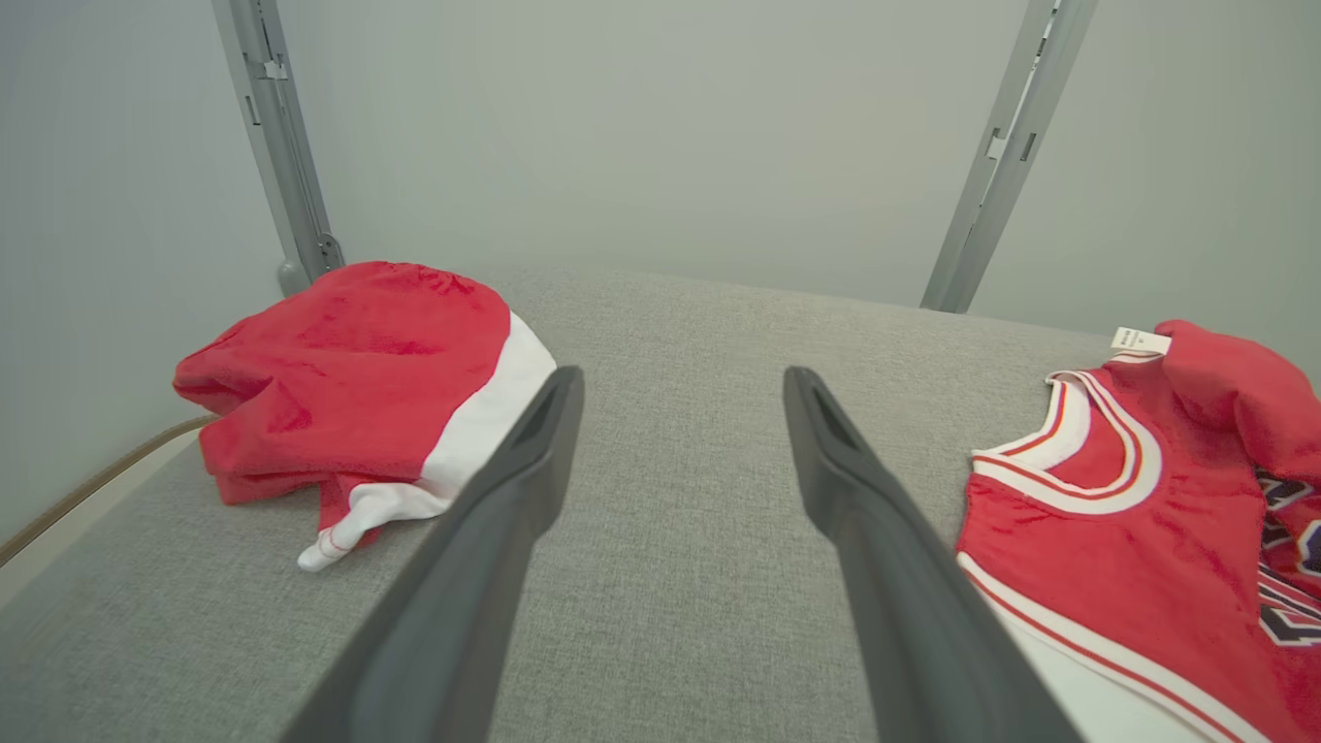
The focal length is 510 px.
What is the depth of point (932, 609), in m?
0.06
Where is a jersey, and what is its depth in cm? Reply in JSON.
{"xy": [1115, 516], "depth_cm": 23.9}
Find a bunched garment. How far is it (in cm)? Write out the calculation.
Location: (362, 383)
Edge pixels: (218, 485), (519, 318)
Size in the image = √((519 - 218)² + (485 - 318)²) = 344 px
Real size ≈ 18.2 cm
Depth = focal length · real size / size in the image = 510 · 18.2 / 344 = 27.0 cm
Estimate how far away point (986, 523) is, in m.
0.23
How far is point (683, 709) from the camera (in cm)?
17.3
